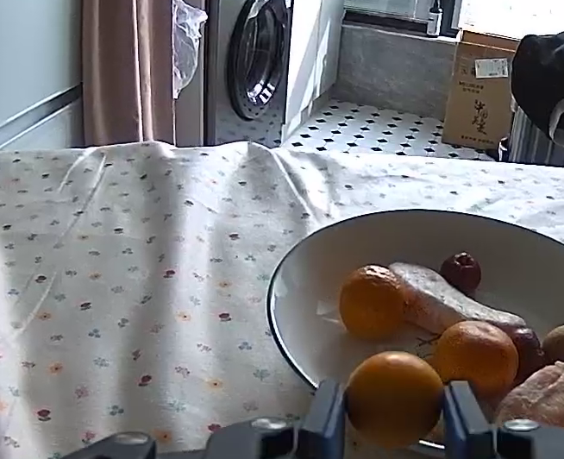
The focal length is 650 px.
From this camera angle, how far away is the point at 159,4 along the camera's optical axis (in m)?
1.303

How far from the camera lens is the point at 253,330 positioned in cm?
36.0

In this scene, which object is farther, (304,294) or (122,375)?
(304,294)

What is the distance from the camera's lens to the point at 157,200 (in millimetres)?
479

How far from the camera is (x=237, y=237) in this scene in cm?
44.6

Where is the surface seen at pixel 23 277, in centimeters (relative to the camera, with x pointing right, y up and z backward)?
(-16.9, -3.0, -39.2)

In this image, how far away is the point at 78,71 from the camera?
1.216m

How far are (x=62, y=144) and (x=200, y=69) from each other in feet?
1.982

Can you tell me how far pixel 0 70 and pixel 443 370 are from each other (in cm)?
96.9

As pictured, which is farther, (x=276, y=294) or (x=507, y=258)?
(x=507, y=258)

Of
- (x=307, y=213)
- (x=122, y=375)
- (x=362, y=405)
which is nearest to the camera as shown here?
(x=362, y=405)

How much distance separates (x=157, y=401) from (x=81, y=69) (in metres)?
1.070

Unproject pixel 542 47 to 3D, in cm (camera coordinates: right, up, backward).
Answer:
(52.6, 38.1, -120.8)

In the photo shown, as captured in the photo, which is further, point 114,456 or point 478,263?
point 478,263

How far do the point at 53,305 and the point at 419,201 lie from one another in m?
0.294

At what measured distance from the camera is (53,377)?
31.6cm

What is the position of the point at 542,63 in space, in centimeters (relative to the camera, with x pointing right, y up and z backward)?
(51.8, 34.2, -119.1)

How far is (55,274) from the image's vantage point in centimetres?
39.8

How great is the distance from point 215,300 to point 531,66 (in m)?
1.053

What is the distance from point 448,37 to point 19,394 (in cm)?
275.0

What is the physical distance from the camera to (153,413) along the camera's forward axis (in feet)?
0.964

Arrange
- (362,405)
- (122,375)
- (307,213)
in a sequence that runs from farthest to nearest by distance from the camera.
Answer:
(307,213) > (122,375) > (362,405)

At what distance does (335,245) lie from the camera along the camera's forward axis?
0.380m
